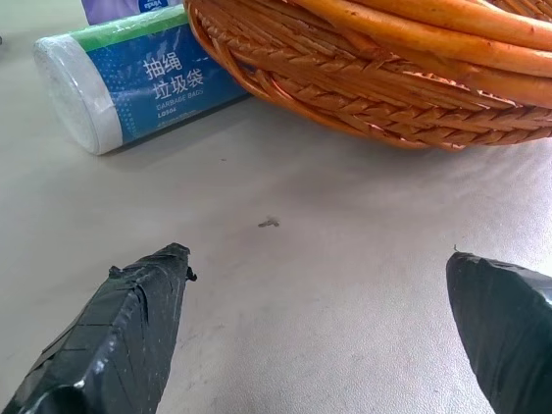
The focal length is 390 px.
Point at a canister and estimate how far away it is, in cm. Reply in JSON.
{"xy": [135, 74], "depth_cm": 17.6}
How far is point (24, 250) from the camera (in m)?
0.149
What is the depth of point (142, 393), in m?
0.070
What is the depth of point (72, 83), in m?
0.168
